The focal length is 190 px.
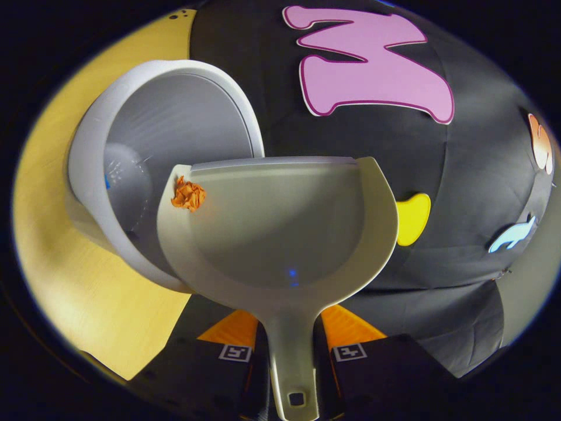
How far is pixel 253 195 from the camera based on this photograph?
16.7cm

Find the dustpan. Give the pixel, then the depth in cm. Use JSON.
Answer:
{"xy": [283, 228], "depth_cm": 16.2}

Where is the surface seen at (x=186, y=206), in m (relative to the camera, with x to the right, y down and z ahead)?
(-0.086, -0.005, 0.157)

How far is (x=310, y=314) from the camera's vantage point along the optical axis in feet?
0.330

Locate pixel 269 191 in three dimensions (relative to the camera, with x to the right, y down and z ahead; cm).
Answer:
(-1.0, -1.9, 16.7)

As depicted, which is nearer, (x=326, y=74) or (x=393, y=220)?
(x=393, y=220)

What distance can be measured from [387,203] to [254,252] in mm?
126

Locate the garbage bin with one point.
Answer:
(149, 151)

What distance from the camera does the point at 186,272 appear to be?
0.117m

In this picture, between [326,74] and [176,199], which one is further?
[326,74]

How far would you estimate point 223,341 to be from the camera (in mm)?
75

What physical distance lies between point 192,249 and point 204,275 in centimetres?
3.2

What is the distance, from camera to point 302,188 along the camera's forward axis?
16.6 centimetres

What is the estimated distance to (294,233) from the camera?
16.1 centimetres

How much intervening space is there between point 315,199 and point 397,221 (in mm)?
75

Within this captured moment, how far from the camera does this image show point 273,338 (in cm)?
8.5

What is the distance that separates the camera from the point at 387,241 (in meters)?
0.128

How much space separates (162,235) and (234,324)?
88 mm
